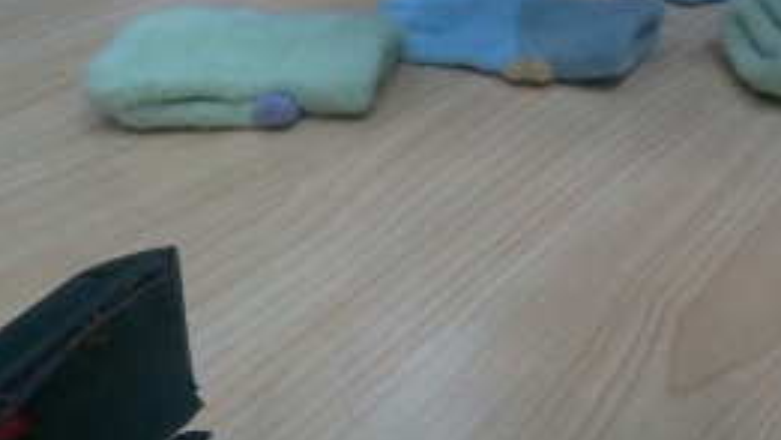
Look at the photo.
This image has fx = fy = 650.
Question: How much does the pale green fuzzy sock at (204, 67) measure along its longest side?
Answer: The object referred to as the pale green fuzzy sock at (204, 67) is roughly 11.1 centimetres long.

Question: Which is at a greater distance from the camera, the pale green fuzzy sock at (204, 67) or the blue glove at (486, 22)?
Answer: Comparing the blue glove at (486, 22) and the pale green fuzzy sock at (204, 67), the more distant object is the blue glove.

